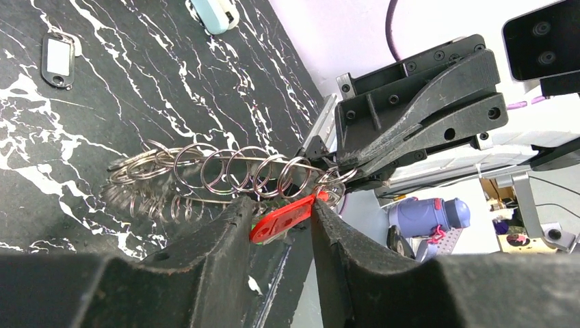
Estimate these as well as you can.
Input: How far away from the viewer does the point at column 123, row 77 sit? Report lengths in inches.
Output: 11.2 in
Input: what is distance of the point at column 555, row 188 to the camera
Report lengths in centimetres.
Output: 66.8 cm
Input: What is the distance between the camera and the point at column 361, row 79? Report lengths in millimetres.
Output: 220 mm
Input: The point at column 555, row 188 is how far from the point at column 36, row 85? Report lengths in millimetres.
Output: 929 mm
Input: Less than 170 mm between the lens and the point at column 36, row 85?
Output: Nope
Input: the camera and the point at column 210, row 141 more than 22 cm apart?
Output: Yep
